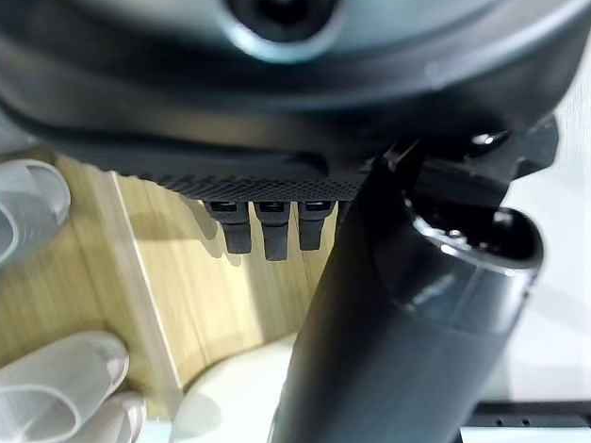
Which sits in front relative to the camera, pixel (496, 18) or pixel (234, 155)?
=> Pixel (496, 18).
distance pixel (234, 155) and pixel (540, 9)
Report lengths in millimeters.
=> 56 millimetres.
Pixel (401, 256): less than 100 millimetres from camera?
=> Yes.
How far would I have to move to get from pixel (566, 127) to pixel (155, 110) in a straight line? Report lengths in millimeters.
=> 351 millimetres.
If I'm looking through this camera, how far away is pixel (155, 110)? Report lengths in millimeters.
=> 54 millimetres.
